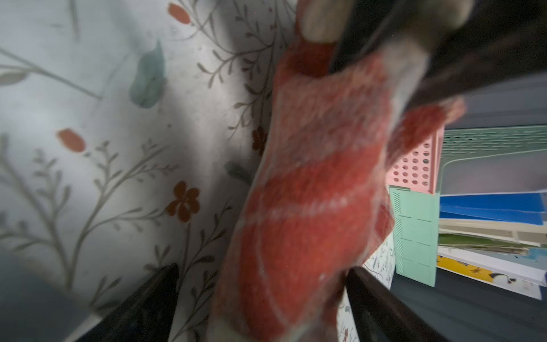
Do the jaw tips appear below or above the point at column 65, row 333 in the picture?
above
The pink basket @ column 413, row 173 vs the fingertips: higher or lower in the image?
higher
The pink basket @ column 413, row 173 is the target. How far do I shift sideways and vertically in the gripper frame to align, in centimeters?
29.2 to the right / 9.3 down
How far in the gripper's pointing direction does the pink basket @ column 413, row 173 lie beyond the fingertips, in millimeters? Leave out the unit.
279
